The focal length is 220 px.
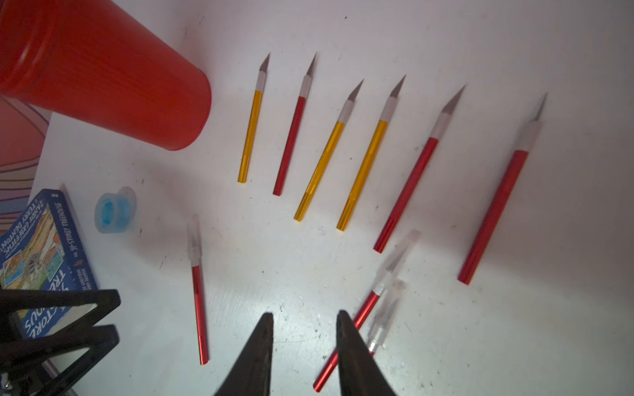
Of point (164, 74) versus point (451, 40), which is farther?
point (164, 74)

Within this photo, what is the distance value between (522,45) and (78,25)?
0.323 meters

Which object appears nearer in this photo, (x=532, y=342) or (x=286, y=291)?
(x=532, y=342)

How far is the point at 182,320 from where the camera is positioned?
0.254 m

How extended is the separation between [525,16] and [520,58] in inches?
1.23

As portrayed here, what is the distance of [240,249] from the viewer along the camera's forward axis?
0.774 ft

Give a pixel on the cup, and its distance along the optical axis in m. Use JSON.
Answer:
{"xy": [113, 79], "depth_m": 0.183}

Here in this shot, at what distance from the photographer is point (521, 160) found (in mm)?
154

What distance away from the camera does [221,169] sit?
256 millimetres

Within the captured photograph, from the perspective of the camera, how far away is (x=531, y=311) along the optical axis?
148 millimetres

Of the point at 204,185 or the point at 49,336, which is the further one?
the point at 204,185

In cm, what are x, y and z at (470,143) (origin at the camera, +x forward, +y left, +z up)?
(17.0, -12.7, 3.9)

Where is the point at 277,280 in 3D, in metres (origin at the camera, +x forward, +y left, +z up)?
(0.217, 0.028, -0.076)

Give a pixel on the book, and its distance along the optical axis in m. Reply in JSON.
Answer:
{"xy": [44, 247], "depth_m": 0.331}

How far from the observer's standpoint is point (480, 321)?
15.7 cm

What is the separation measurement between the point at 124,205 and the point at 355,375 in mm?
357

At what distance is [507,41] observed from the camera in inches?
6.63

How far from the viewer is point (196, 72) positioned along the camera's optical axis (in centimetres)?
26.1

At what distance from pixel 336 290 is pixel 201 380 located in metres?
0.179
